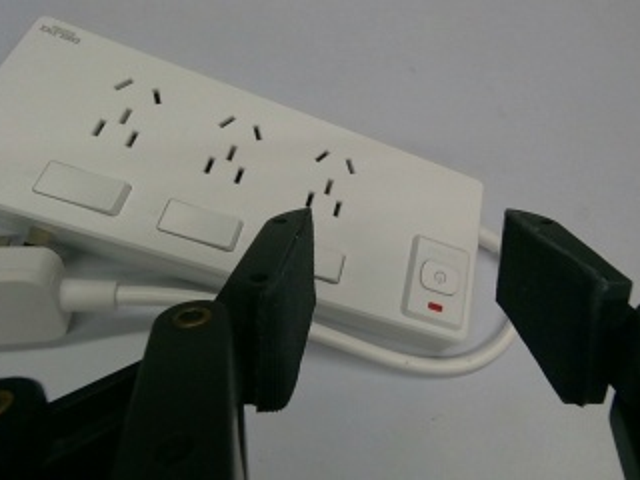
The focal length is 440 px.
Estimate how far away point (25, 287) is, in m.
0.136
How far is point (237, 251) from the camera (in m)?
0.172
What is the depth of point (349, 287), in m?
0.182
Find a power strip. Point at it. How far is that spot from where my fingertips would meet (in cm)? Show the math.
Where the fingertips would meet: pixel (415, 269), depth ~ 11.4 cm
Power strip: pixel (183, 171), depth ~ 17.7 cm
Ahead = object depth - fingertip depth = 17.7 - 11.4 = 6.3 cm
Right of the fingertips ~ -8.9 cm
Down from the fingertips ~ -3.6 cm
Total distance = sqrt(ahead**2 + right**2 + down**2) = sqrt(6.3**2 + (-8.9)**2 + (-3.6)**2) = 11.5 cm
